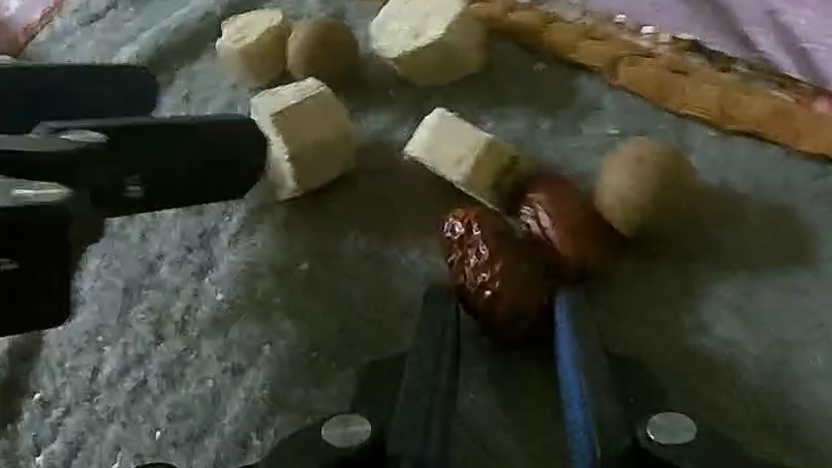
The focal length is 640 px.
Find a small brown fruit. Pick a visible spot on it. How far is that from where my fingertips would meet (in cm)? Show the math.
Where the fingertips would meet: pixel (499, 322), depth ≈ 12.9 cm
Small brown fruit: pixel (644, 179), depth ≈ 12.9 cm
Forward = object depth − fingertip depth = 12.9 − 12.9 = 0.0 cm
Right of the fingertips ≈ 3.0 cm
Down from the fingertips ≈ -3.0 cm
Distance = √(forward² + right² + down²) = √(0.0² + 3.0² + (-3.0)²) = 4.2 cm
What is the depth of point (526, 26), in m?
0.180
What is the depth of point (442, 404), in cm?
8.7
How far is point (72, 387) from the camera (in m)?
0.133
